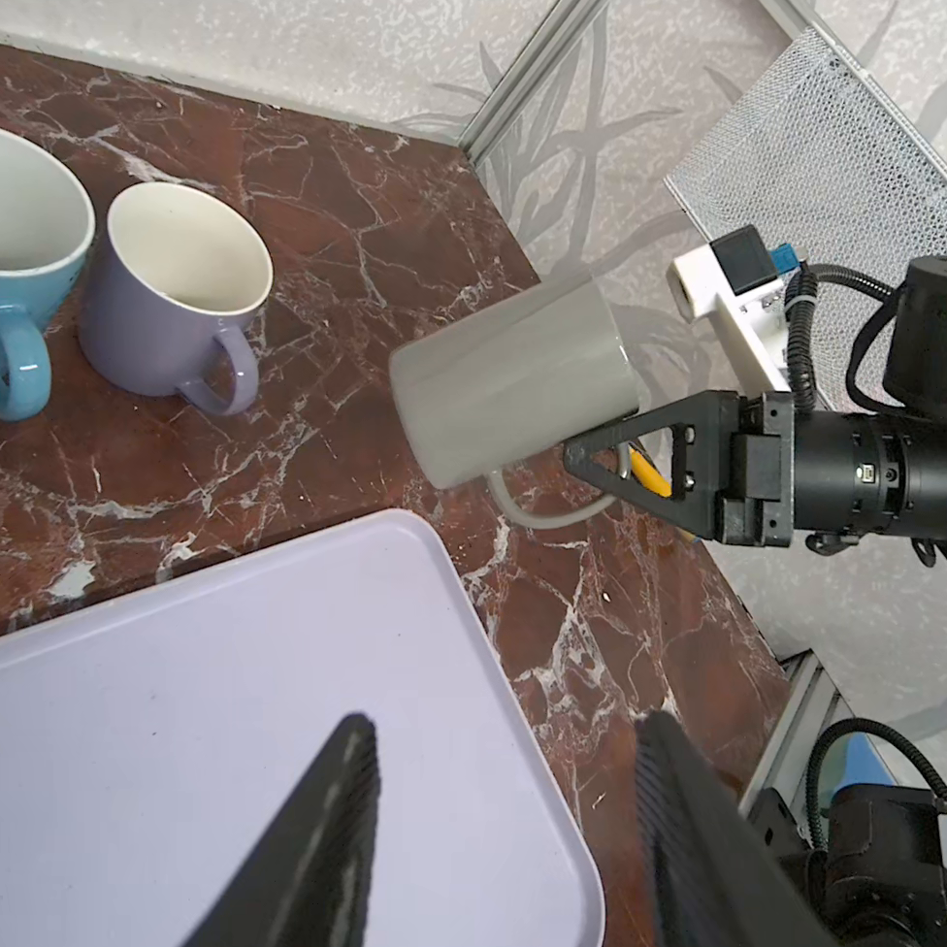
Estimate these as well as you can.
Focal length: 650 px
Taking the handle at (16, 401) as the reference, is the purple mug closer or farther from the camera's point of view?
farther
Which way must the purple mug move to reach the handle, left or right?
left
